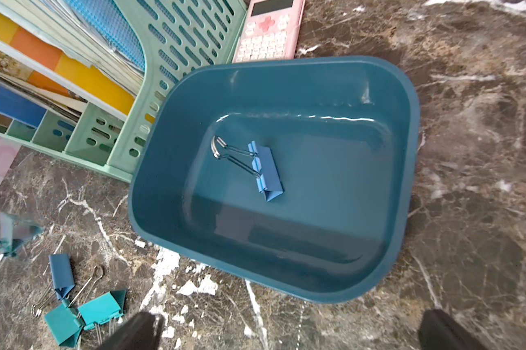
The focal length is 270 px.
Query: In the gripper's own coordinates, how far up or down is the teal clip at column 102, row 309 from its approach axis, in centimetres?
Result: down: 17.3
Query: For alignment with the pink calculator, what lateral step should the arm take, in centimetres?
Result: left: 2.0
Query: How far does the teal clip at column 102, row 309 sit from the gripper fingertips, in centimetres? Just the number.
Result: 30.1
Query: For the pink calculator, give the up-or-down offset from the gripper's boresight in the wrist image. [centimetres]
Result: up: 8.0
